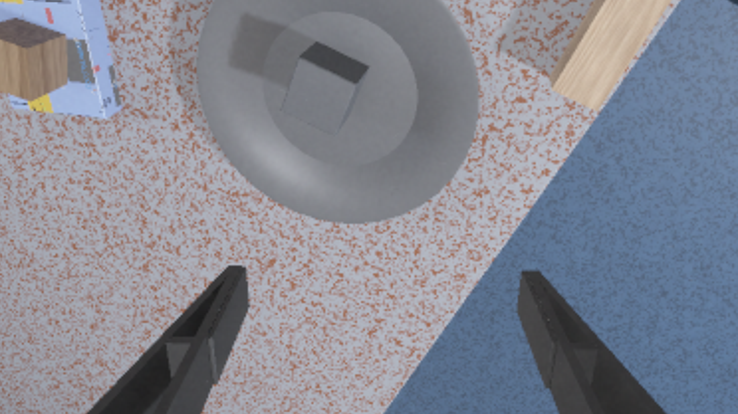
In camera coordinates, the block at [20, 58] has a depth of 34.3cm.
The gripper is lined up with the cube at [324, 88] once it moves 3.7cm left and 0.1cm up.
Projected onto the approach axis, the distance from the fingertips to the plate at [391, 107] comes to 25.7cm.
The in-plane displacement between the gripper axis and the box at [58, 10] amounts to 20.8cm left and 4.1cm up.
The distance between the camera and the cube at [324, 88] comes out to 33.4cm.
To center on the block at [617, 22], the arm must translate right.
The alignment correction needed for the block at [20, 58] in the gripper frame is 22.0cm left and 1.5cm up.
